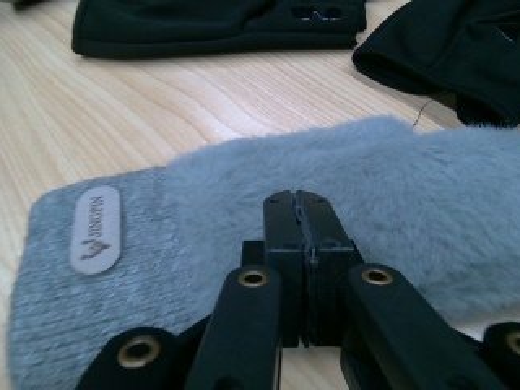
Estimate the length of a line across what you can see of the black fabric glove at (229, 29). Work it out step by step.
Physical span ≈ 17.7 cm
Edges: (73, 29), (361, 29)
Apparent span = 361 - 73 = 288 px
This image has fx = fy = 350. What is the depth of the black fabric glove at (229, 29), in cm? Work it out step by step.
Depth = focal length × physical span / apparent span = 350 × 17.7 / 288 = 21.5 cm
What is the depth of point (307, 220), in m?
0.088
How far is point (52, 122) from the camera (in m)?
0.203
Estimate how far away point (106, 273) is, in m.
0.118
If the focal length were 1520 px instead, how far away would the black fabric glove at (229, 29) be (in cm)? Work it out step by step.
Depth = focal length × physical span / apparent span = 1520 × 17.7 / 288 = 93.4 cm
